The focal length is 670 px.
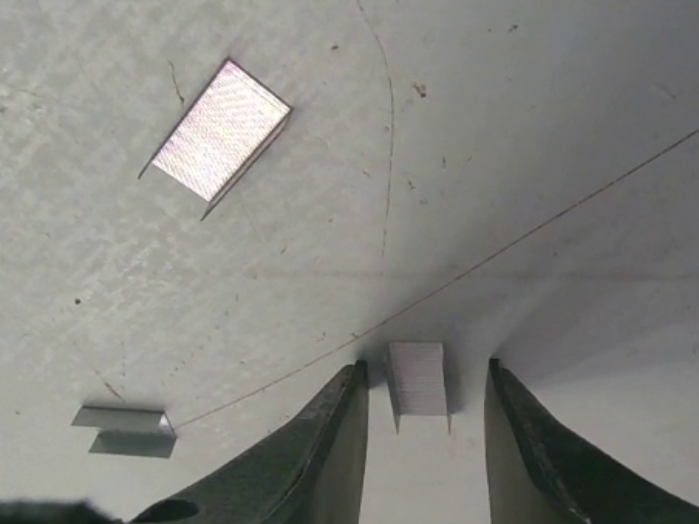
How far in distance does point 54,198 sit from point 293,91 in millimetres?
54

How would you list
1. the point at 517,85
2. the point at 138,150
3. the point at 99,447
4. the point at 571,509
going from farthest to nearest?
the point at 99,447
the point at 138,150
the point at 517,85
the point at 571,509

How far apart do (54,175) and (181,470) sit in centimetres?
9.9

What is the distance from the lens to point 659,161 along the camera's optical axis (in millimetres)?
104

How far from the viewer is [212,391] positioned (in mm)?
165

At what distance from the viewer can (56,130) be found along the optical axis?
121 mm

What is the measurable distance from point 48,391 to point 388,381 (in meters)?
0.088

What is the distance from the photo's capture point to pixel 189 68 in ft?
0.357

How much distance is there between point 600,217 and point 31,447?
0.168m

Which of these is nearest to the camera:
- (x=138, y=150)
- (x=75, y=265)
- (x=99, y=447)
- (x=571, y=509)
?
(x=571, y=509)

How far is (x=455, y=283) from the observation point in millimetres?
129

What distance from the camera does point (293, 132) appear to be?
113 millimetres

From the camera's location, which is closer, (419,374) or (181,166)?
(181,166)

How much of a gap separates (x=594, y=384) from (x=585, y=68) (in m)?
0.075

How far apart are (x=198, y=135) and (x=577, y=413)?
0.102m

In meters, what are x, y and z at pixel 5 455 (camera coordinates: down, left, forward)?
(0.056, 0.098, 0.201)

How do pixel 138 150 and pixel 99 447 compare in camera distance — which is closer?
pixel 138 150

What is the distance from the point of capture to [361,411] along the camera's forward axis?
0.128m

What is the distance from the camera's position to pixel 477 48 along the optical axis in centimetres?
9.8

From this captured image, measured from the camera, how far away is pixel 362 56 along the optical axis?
10.2 centimetres

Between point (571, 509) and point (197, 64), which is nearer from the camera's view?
point (571, 509)

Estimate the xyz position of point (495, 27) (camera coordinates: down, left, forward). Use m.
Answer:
(-0.034, -0.021, 0.095)

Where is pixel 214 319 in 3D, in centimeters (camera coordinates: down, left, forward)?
(1.2, 2.9, 14.7)
